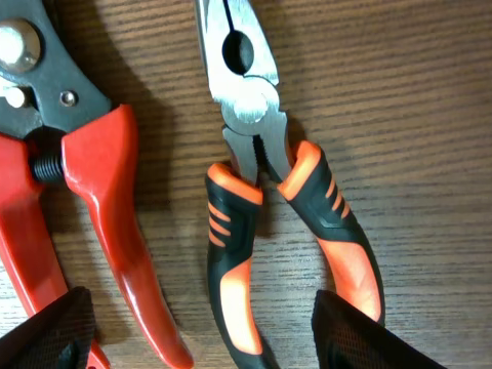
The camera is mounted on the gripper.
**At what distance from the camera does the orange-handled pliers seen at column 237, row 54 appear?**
Roughly 9 cm.

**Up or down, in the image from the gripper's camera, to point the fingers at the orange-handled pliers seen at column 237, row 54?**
Should be up.

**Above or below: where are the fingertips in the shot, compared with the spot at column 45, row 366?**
In the shot, the fingertips are above the spot at column 45, row 366.

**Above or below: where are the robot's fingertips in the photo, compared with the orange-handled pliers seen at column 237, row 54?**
The robot's fingertips appear below the orange-handled pliers seen at column 237, row 54 in the photo.

